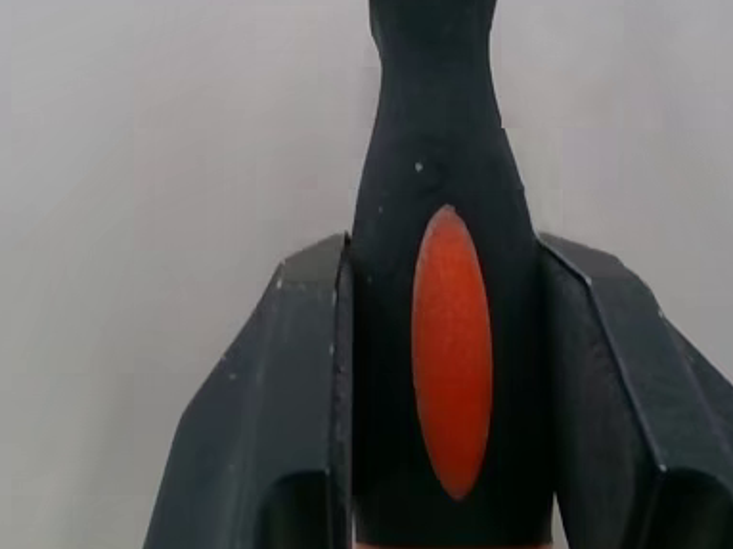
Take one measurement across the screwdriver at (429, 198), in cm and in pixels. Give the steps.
Physical span ≈ 1.9 cm
Edges: (356, 200), (522, 197)
Span in pixels = √((522 - 356)² + (200 - 197)²) = 166 px
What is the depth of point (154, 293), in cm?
12.8
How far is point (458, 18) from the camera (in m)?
0.093
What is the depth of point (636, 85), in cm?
15.9
